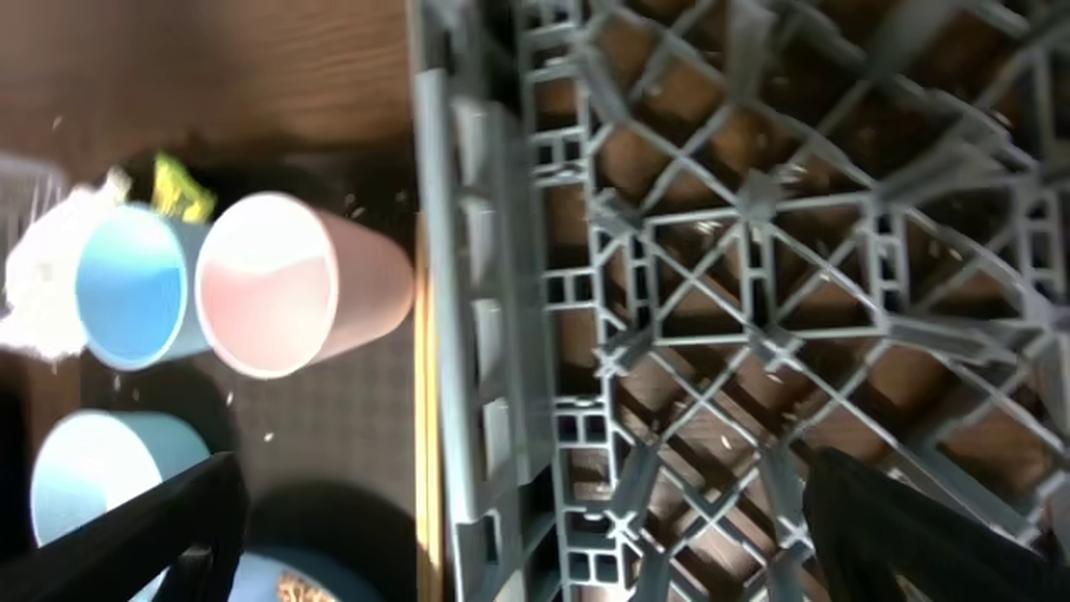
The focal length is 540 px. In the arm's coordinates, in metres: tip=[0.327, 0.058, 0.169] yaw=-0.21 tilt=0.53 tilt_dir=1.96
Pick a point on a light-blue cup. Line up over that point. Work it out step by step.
Light-blue cup: pixel (142, 248)
Where the gripper would land: (645, 372)
Offset right in the picture ≈ -0.248 m
Offset up in the picture ≈ 0.061 m
Picture right, in the arm's axes = (cos(yaw), sin(yaw)) = (cos(-0.21), sin(-0.21)) = (0.978, -0.208)
Picture up, in the arm's axes = (-sin(yaw), cos(yaw)) = (0.208, 0.978)
Move = offset right × picture right + offset up × picture up = -0.248 × (0.978, -0.208) + 0.061 × (0.208, 0.978) = (-0.230, 0.111) m
Target = tip + move = (0.327, 0.058) + (-0.230, 0.111) = (0.097, 0.169) m
Length of the move = √((-0.230)² + 0.111²) = 0.255 m
Lined up to begin with (within 0.02 m)? 0.255 ≥ 0.02, so no
